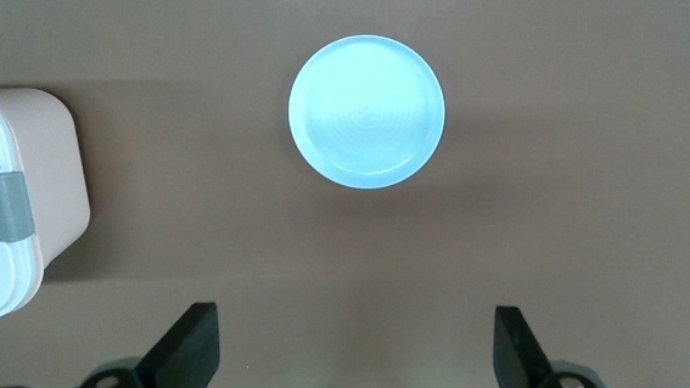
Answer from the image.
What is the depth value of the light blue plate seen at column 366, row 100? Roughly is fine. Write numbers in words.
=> five hundred sixty-seven millimetres
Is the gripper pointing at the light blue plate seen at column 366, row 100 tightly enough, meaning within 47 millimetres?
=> no
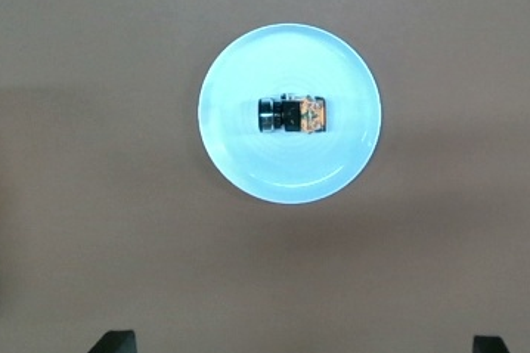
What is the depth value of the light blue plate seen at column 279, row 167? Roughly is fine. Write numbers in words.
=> six hundred two millimetres
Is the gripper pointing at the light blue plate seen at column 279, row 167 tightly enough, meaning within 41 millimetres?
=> no
